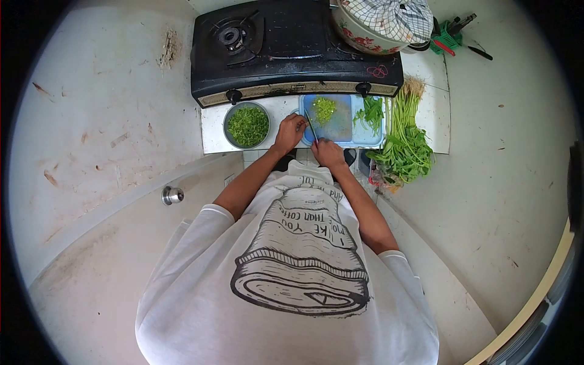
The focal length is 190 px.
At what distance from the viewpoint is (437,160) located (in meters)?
0.732

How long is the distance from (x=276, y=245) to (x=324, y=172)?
29.7cm

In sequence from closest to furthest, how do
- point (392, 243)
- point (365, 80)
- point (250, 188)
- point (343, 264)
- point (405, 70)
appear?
point (343, 264)
point (392, 243)
point (250, 188)
point (365, 80)
point (405, 70)

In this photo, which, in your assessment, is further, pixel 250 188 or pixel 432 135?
pixel 432 135

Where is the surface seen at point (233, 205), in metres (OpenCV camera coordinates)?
(-0.133, 0.034, 0.380)

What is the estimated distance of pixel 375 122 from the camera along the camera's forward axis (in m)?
0.612

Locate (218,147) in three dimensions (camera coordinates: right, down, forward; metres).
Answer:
(-0.299, -0.161, 0.663)

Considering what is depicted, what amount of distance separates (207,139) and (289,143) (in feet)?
1.127

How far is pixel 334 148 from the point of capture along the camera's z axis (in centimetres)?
56.6

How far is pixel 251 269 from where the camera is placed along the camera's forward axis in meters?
0.207

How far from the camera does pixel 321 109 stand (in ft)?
1.924

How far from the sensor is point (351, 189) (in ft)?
1.576

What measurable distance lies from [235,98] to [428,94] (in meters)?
0.780

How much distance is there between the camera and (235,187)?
40.5 cm

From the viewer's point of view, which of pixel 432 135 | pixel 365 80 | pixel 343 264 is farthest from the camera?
pixel 432 135

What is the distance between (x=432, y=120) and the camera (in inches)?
24.33

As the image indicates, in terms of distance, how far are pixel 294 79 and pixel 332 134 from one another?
0.758 ft

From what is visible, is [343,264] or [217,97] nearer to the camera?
[343,264]

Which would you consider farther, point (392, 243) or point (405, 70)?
point (405, 70)

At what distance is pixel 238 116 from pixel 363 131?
44.9 cm

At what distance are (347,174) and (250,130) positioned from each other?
1.151ft

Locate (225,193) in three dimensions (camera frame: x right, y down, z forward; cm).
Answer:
(-15.4, 0.9, 38.6)

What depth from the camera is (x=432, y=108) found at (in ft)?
1.975
